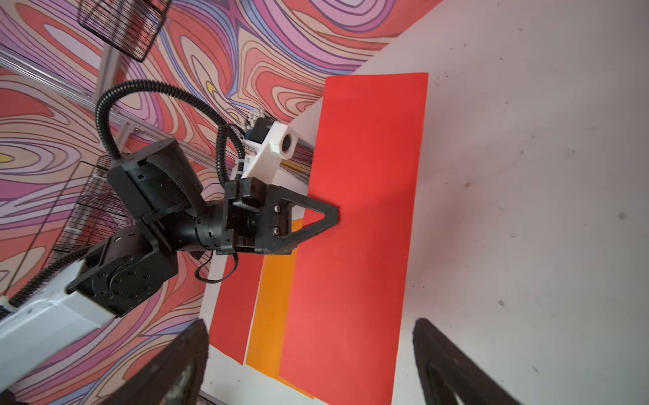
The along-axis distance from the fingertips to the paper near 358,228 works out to 12 centimeters.
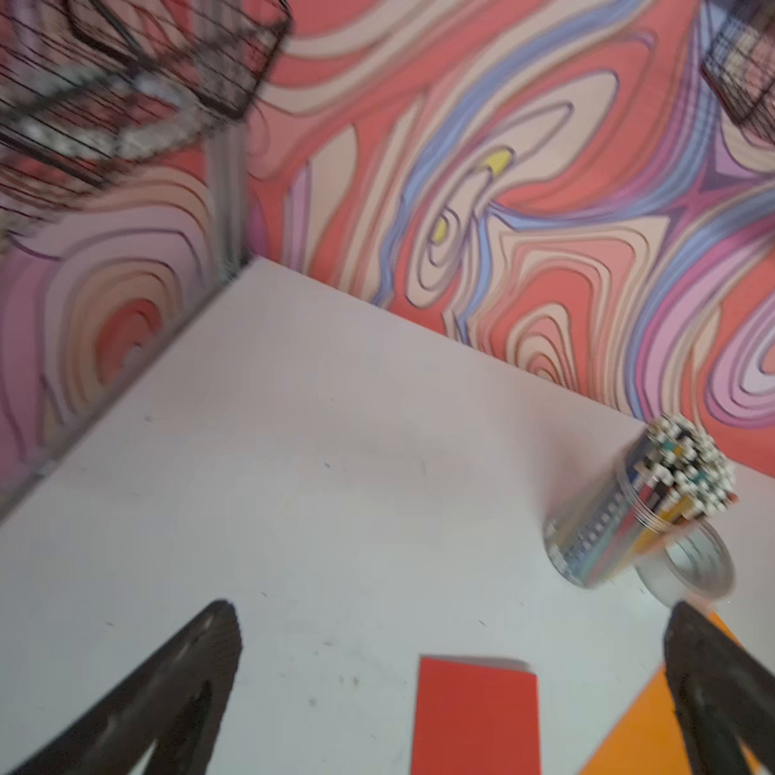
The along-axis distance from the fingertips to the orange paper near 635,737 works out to 14 centimeters.
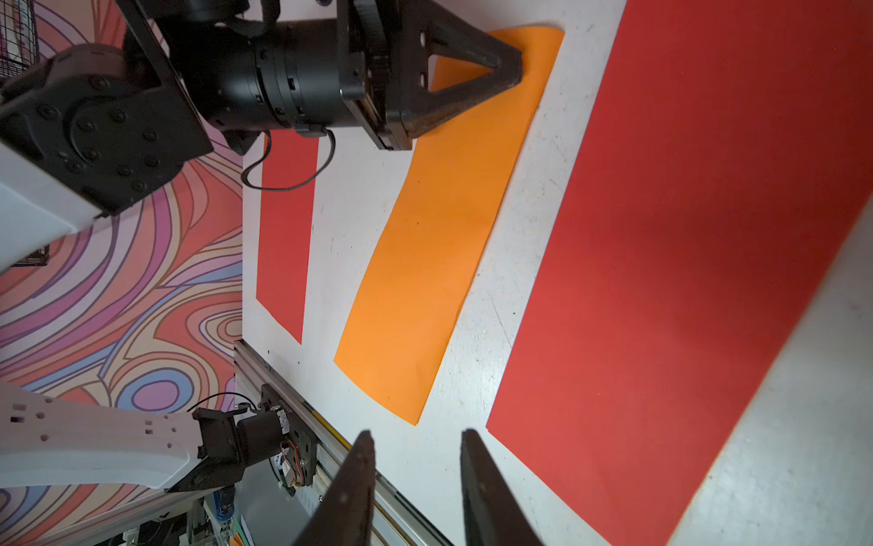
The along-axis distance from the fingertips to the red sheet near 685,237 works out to 8 centimeters.
